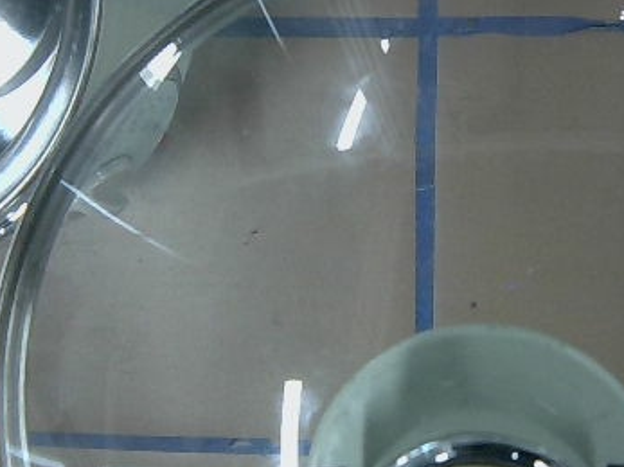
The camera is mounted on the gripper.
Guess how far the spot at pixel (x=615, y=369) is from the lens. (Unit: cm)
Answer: 43.8 cm
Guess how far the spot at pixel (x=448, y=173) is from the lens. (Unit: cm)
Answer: 43.1 cm
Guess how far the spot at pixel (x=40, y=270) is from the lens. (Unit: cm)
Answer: 21.3 cm
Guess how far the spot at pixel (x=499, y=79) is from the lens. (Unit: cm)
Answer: 41.0 cm
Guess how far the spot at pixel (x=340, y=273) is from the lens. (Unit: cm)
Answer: 44.1 cm
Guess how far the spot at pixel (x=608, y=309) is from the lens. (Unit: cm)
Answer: 43.1 cm
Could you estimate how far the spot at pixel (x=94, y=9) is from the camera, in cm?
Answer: 30.4 cm
